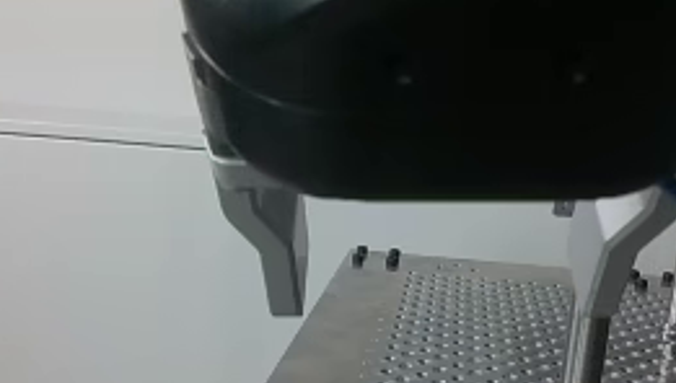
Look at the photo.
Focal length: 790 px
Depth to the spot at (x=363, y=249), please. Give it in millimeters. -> 705mm
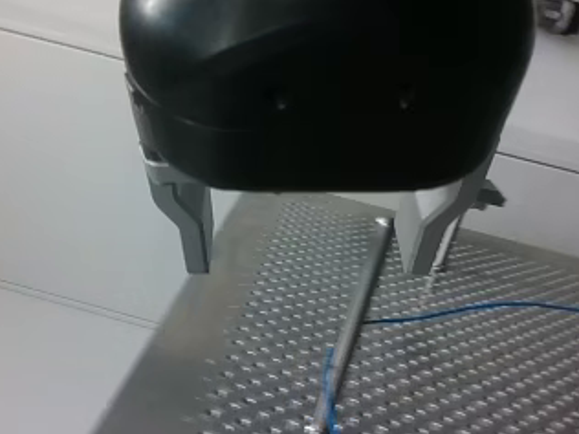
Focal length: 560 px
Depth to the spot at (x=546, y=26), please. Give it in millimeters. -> 1268mm
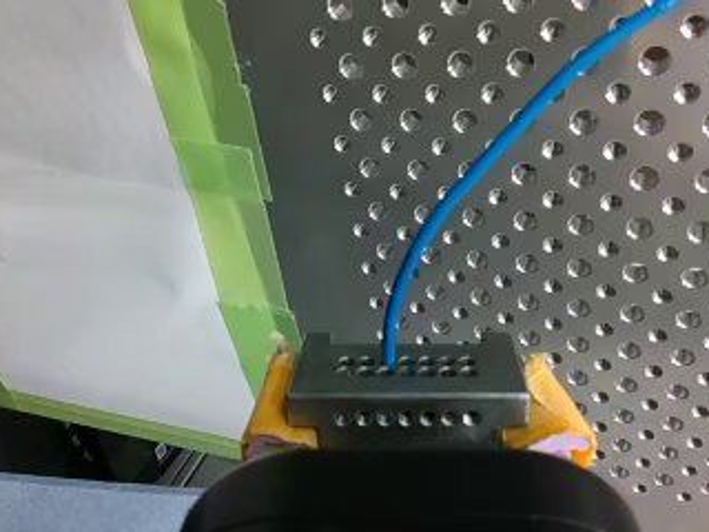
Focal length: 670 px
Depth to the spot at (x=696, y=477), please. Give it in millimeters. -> 297mm
